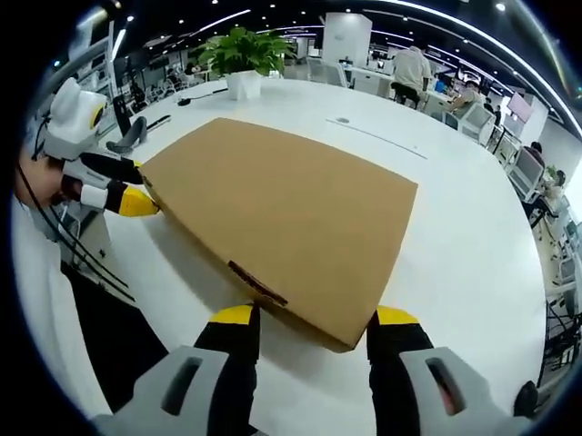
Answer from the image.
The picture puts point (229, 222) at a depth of 4.7 inches.
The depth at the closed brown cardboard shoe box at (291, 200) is 5.3 inches.
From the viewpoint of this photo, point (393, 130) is 19.0 inches away.
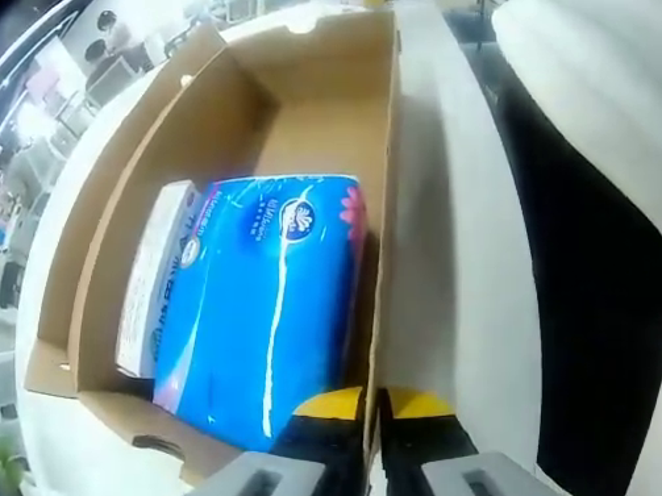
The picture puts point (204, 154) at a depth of 7.6 inches.
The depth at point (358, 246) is 5.1 inches.
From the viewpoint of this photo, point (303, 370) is 3.9 inches away.
